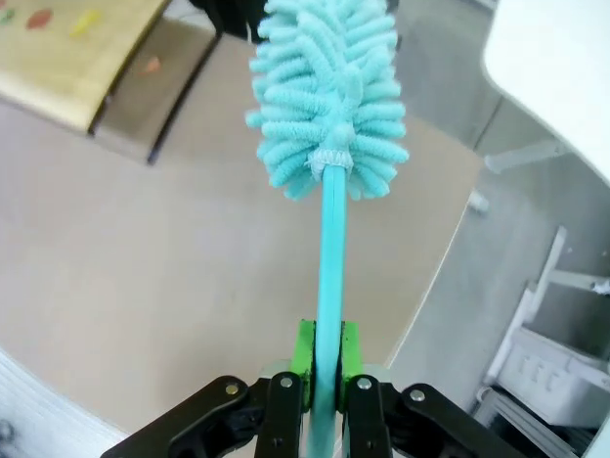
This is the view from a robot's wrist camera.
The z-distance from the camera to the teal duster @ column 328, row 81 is 0.138m.
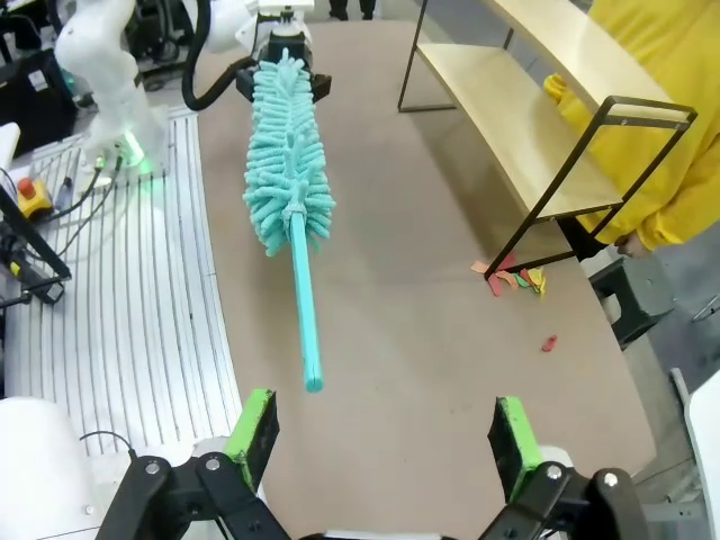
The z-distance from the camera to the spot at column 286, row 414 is 0.500m.
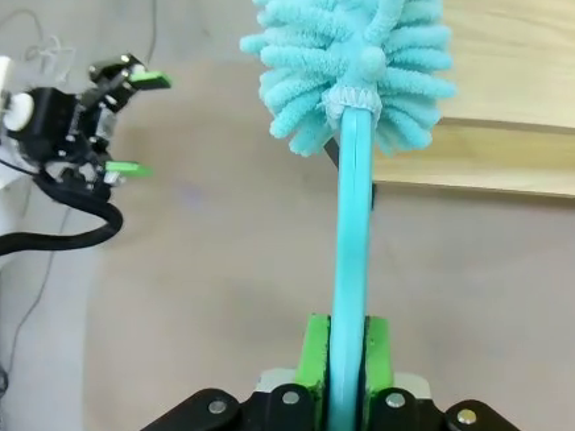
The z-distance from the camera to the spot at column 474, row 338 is 0.526m.
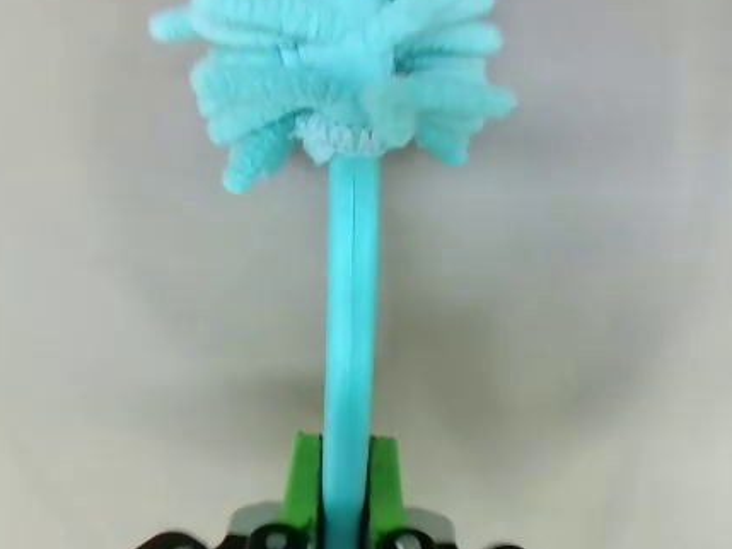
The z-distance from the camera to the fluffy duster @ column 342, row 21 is 0.120m.
